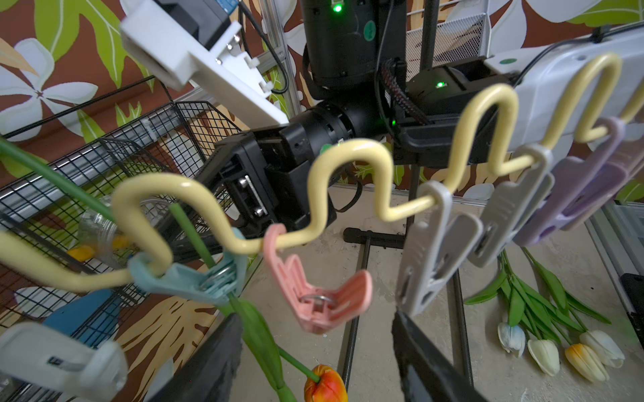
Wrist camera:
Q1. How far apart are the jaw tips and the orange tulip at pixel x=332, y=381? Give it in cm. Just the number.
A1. 13.3

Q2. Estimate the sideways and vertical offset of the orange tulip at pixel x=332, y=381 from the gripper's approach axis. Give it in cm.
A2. 1.0 right, 12.6 down

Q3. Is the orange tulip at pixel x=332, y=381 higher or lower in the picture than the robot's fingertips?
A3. lower

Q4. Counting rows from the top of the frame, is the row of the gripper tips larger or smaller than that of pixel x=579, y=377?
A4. smaller

